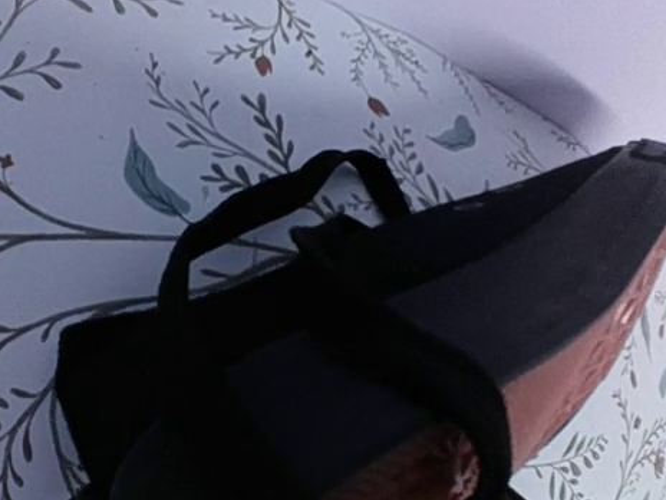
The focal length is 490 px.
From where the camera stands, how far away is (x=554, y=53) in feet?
0.625

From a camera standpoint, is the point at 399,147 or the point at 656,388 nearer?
the point at 399,147

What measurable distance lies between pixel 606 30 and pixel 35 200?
0.216 metres

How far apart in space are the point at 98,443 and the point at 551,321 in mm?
102

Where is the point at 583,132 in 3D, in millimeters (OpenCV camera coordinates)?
(137, -64, 240)

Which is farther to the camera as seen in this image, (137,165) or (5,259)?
(137,165)

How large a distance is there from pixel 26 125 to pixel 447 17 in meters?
0.158

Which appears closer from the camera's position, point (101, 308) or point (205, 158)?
point (101, 308)

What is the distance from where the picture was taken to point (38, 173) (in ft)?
0.356

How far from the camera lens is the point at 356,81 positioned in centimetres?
16.9

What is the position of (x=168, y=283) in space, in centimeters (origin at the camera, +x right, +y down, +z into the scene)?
(-4.1, 0.8, 11.7)

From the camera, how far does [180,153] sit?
0.425ft

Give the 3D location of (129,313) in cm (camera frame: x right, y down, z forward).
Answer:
(-4.9, 1.5, 11.1)

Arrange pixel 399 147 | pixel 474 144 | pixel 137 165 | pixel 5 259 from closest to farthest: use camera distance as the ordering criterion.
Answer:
1. pixel 5 259
2. pixel 137 165
3. pixel 399 147
4. pixel 474 144

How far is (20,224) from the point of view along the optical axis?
0.340 feet

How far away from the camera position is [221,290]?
12.5cm

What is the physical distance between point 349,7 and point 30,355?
16.5cm

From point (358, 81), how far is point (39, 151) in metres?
0.110

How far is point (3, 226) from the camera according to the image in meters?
0.101

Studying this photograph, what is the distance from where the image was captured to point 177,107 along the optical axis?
0.132 m

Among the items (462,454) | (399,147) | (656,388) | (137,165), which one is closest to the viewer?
(462,454)

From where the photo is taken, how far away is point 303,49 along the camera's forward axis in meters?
0.161
